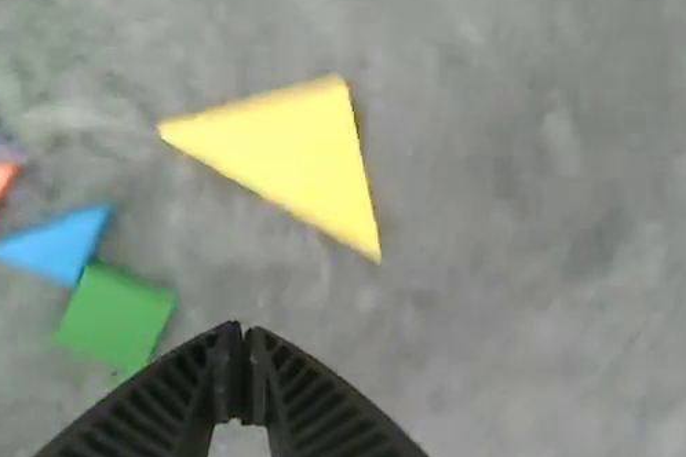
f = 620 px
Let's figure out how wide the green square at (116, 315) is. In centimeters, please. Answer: 3.5
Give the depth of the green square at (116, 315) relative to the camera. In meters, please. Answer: 0.238
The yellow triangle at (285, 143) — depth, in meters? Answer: 0.234
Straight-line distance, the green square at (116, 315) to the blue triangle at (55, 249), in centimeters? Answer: 3.3
